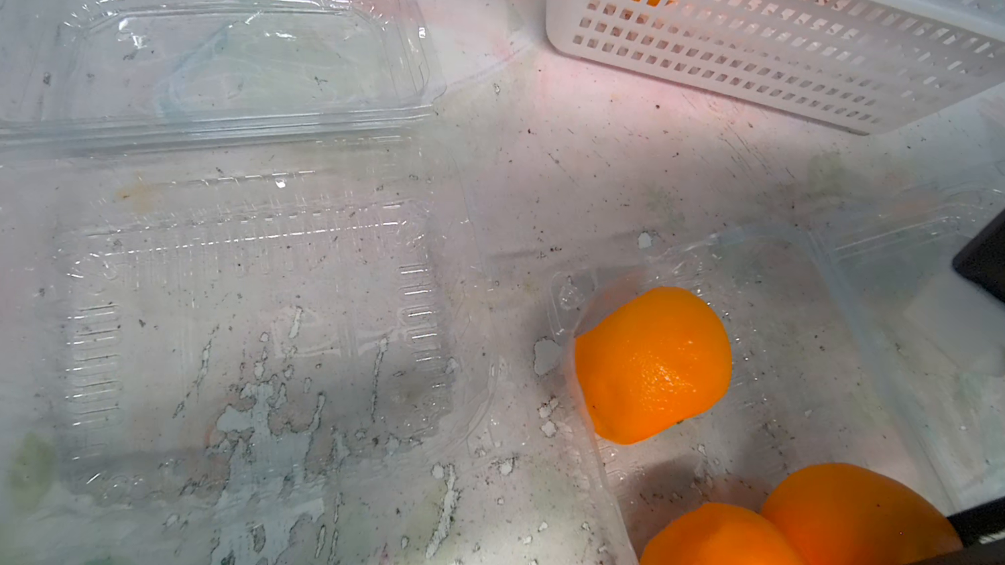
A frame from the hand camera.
1. In a vertically flipped version of this photo, is the white basket near 681,1 on the right or left?
right
2. Would nudging the camera leftward bring the container near 842,389 closer to the middle of the view?
no
